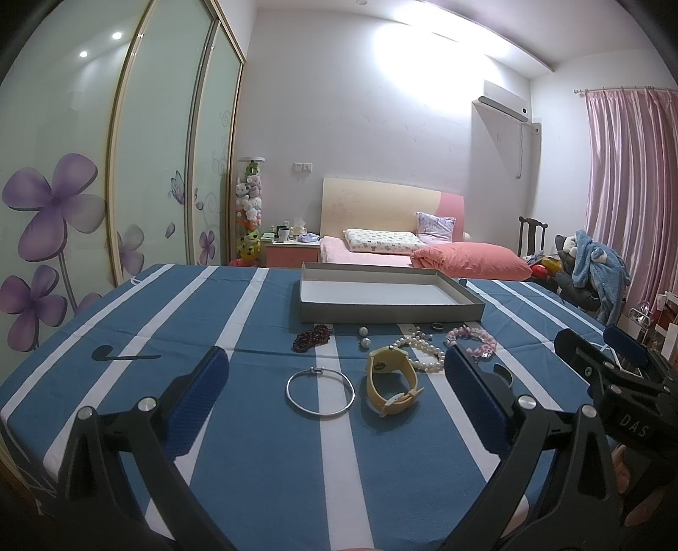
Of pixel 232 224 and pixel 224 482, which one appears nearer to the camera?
pixel 224 482

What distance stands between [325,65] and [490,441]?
106.73 inches

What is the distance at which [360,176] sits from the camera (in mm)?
2253

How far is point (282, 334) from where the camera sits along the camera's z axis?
339 millimetres

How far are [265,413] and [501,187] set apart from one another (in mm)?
3122

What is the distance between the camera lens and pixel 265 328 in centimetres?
34.8

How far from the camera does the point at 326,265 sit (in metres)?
0.556

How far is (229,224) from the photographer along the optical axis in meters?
2.185

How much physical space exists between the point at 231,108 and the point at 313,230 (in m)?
1.385

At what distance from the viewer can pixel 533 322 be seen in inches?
16.33

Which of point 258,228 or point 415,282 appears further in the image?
point 258,228

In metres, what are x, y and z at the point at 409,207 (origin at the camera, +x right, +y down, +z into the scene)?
(0.676, -0.642, 2.323)

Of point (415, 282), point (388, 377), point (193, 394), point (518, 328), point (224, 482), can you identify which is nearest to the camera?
point (193, 394)

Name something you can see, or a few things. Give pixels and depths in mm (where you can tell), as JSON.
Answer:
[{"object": "dark red bead bracelet", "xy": [312, 338]}, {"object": "thin silver bangle", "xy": [320, 393]}, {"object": "yellow watch", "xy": [391, 380], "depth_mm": 269}, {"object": "grey tray", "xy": [390, 316], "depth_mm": 385}]

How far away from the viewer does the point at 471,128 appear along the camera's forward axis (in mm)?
2166

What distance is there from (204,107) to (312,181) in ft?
3.845

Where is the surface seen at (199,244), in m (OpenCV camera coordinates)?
(-0.946, -0.216, 1.594)

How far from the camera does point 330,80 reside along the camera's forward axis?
75.39 inches
